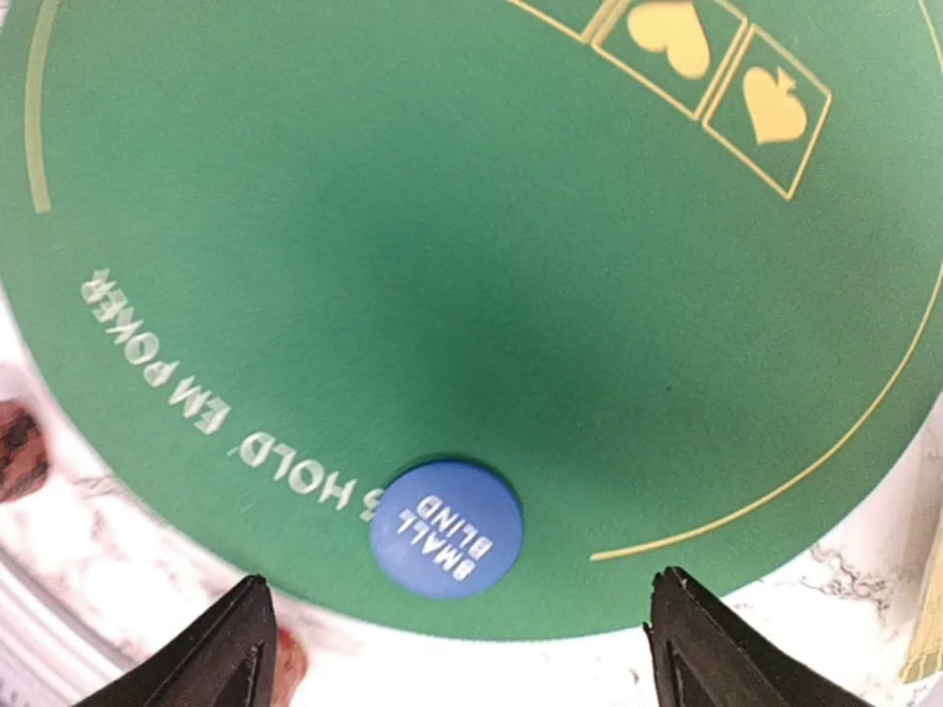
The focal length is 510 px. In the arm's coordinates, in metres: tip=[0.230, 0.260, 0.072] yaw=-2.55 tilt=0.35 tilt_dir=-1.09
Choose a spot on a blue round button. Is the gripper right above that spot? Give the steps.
Blue round button: pixel (444, 530)
Where the gripper would land: (455, 498)
Offset right in the picture ≈ -0.004 m
Offset up in the picture ≈ -0.012 m
Picture right, in the arm's axes = (cos(yaw), sin(yaw)) = (cos(-2.55), sin(-2.55)) = (-0.830, -0.558)
Picture up, in the arm's axes = (-sin(yaw), cos(yaw)) = (0.558, -0.830)
Move = offset right × picture right + offset up × picture up = -0.004 × (-0.830, -0.558) + (-0.012) × (0.558, -0.830) = (-0.003, 0.012) m
Goal = tip + move = (0.230, 0.260) + (-0.003, 0.012) = (0.227, 0.272) m
Distance to move = √((-0.003)² + 0.012²) = 0.012 m
Lined up (within 0.02 m)? 0.012 < 0.02, so yes
